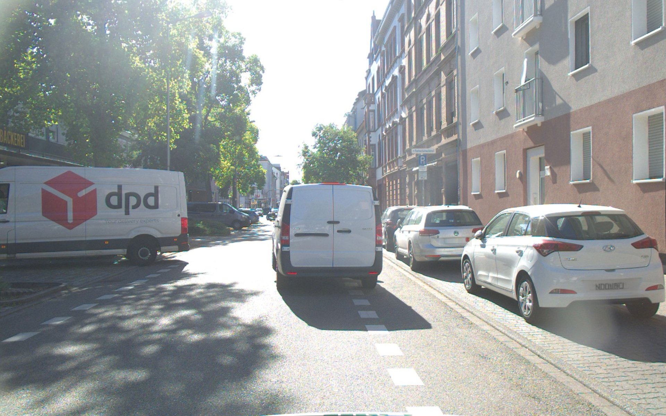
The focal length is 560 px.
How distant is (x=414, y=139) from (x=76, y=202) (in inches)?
993

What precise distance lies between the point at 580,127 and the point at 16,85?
1732cm

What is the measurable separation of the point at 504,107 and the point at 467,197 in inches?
222

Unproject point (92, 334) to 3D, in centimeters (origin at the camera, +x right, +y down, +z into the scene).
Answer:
(-301, 151, 685)

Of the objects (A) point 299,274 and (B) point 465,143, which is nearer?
(A) point 299,274

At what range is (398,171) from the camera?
42837 mm

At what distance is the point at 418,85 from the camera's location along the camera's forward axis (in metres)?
35.6

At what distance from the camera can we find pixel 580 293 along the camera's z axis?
6878mm

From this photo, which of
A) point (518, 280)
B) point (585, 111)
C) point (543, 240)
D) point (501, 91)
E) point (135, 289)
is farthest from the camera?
point (501, 91)

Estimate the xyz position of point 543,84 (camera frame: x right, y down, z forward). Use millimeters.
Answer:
(6111, -3413, 16721)

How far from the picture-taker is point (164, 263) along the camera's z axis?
1572 centimetres

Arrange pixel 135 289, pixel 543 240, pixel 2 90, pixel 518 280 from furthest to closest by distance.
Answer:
pixel 2 90 > pixel 135 289 > pixel 518 280 > pixel 543 240

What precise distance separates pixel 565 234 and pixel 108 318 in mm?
6286

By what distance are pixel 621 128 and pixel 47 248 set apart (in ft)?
46.1

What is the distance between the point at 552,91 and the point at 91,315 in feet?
44.1

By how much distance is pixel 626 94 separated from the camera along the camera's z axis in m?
12.5

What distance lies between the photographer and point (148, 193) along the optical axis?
15.4m

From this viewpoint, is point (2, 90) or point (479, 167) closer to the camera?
point (2, 90)

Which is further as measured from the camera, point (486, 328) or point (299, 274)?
point (299, 274)

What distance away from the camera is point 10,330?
729 cm

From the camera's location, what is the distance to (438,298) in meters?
9.55

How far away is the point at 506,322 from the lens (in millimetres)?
7376

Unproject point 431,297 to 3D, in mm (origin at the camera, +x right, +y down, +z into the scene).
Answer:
(1593, 1517, 9607)
